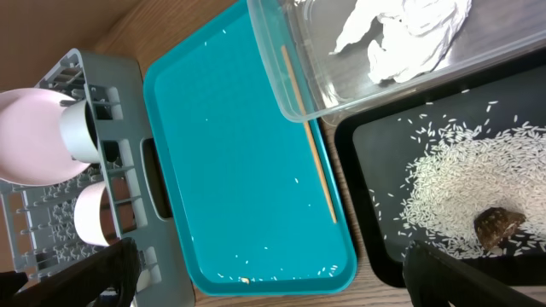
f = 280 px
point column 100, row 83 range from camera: 46.4 cm.
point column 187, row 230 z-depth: 49.2 cm.
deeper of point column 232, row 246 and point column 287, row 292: Point column 232, row 246.
